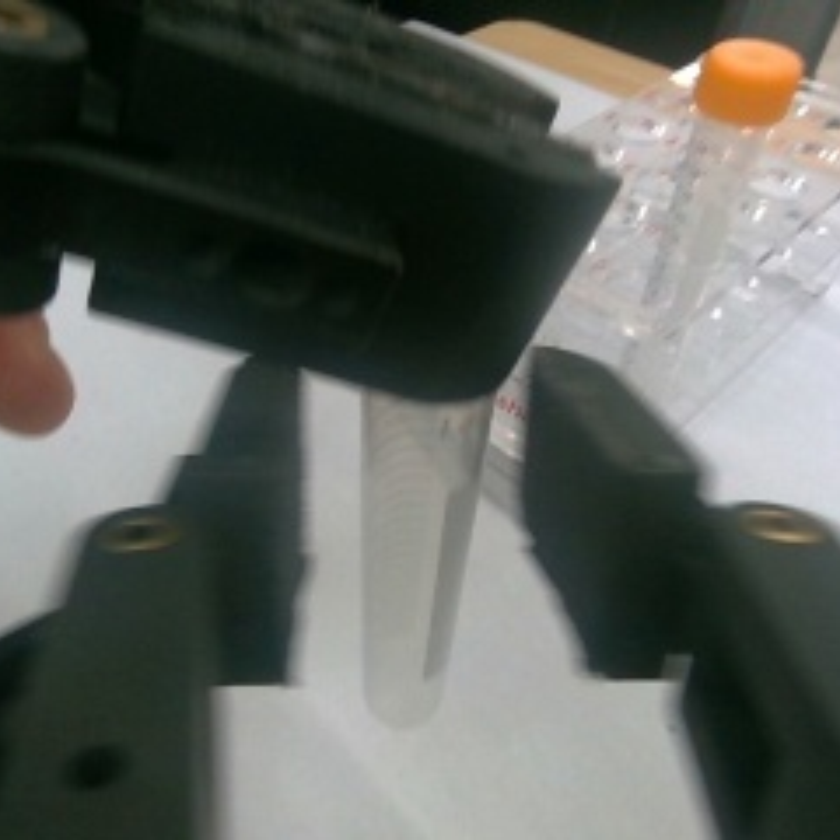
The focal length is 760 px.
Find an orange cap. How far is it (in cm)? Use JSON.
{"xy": [750, 68], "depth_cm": 16.4}
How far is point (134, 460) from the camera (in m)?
0.248
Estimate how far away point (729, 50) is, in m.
0.170
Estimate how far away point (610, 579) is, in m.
0.078
